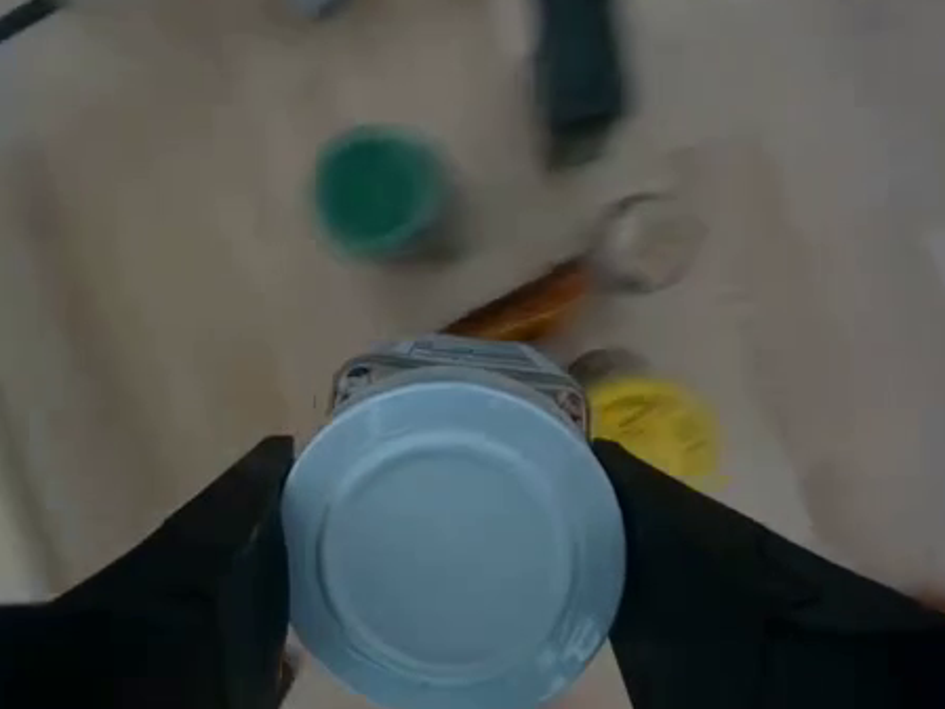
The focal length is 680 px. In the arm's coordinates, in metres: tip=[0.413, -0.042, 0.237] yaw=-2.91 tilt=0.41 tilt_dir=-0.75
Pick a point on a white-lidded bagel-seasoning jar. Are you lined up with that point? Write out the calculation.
White-lidded bagel-seasoning jar: at (453, 550)
Going straight down, the gripper lands at: (451, 474)
Gap right in the picture ≈ 0.004 m
Gap up in the picture ≈ -0.005 m
Picture right, in the arm's axes = (cos(yaw), sin(yaw)) = (cos(-2.91), sin(-2.91)) = (-0.973, -0.230)
Picture up, in the arm's axes = (-sin(yaw), cos(yaw)) = (0.230, -0.973)
Move = gap right × picture right + gap up × picture up = 0.004 × (-0.973, -0.230) + (-0.005) × (0.230, -0.973) = (-0.005, 0.004) m
New position = tip + move = (0.413, -0.042) + (-0.005, 0.004) = (0.408, -0.038) m
Length of the move = √((-0.005)² + 0.004²) = 0.006 m
Lined up (within 0.02 m)? 0.006 < 0.02, so yes
